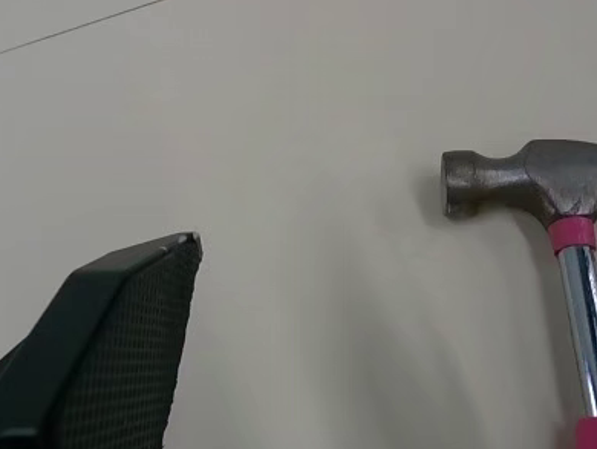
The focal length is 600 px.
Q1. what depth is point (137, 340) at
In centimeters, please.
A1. 7.8 cm

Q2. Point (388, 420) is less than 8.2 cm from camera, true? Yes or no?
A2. No

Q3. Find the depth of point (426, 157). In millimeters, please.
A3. 182 mm

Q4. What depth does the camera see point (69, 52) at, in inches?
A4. 8.8 in

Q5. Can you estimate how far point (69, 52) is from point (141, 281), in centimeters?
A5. 17.2 cm

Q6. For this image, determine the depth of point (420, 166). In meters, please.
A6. 0.181 m

